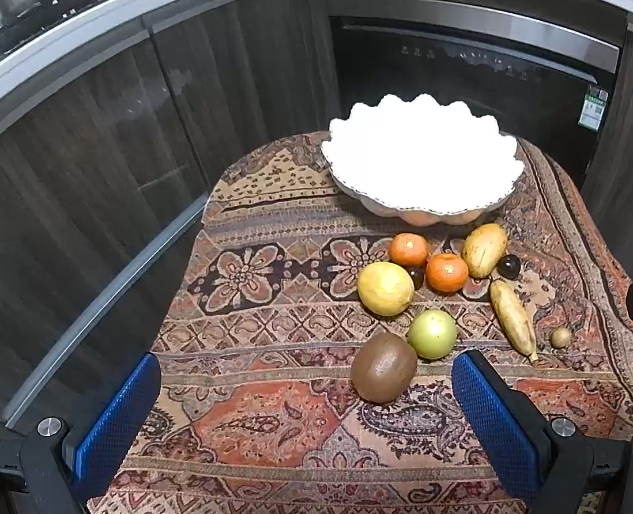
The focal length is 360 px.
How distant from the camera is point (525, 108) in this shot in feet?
1.824

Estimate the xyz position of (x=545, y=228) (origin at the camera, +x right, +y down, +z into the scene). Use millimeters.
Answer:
(317, -38, 418)

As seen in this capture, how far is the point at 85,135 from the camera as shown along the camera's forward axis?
390mm

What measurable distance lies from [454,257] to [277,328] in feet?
0.690

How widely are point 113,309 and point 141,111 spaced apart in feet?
1.089

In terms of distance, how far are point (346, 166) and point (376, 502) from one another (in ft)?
1.373

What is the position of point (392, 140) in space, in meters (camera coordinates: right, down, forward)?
(0.125, -0.188, 0.548)

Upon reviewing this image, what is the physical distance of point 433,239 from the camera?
437 millimetres

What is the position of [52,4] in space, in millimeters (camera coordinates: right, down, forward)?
(-476, -459, 383)

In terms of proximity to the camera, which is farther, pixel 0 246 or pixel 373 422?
pixel 0 246

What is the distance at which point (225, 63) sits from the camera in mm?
542

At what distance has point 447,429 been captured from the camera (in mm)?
285

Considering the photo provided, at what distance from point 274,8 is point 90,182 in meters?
0.476

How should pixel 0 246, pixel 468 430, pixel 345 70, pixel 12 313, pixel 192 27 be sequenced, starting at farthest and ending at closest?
pixel 345 70
pixel 192 27
pixel 12 313
pixel 0 246
pixel 468 430

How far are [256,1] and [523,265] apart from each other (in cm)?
62.1

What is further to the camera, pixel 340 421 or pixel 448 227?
pixel 448 227

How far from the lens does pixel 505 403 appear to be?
0.080 m

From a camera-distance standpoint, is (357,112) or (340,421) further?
(357,112)

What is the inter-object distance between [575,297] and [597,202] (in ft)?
1.349

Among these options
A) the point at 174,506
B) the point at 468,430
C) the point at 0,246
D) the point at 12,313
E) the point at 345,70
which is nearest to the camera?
the point at 174,506

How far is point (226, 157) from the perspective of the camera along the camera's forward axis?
2.112ft

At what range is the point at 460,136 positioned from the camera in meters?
0.520

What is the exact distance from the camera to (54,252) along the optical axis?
41.1 cm
